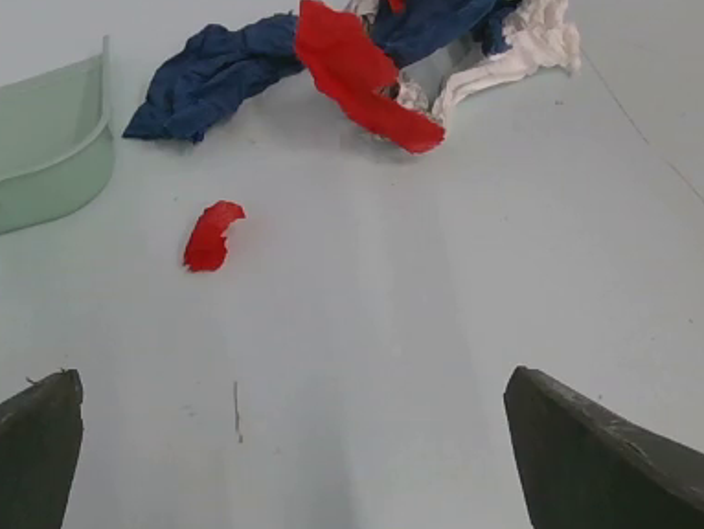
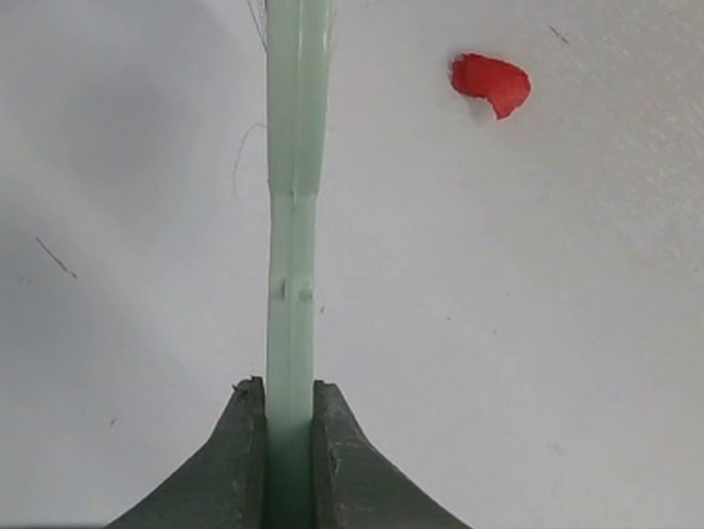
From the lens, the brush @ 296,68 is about 11 cm away.
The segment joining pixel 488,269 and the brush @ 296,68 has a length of 22 cm.
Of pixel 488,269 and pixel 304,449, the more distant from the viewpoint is pixel 488,269.
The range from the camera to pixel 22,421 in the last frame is 33 cm.
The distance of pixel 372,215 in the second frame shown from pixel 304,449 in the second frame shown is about 22 cm.
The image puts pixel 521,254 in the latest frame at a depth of 32 cm.
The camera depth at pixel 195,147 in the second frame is 31 cm.
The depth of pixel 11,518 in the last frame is 34 cm.
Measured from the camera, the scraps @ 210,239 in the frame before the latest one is 30 cm away.
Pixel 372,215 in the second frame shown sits 32 cm from the camera.
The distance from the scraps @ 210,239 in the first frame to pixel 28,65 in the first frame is 19 cm.
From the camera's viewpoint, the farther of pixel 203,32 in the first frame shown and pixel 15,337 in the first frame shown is pixel 203,32 in the first frame shown.
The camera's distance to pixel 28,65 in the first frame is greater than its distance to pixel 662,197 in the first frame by 10 cm.
